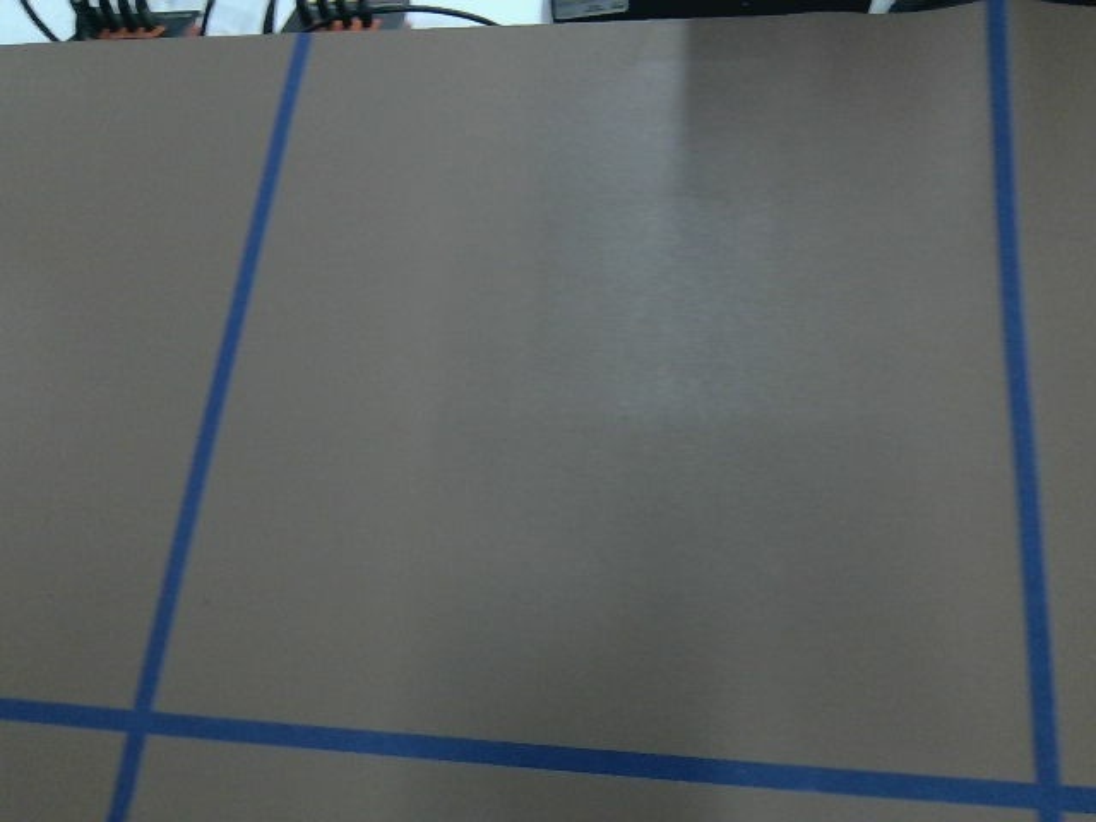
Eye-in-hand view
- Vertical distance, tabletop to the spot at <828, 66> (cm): 0
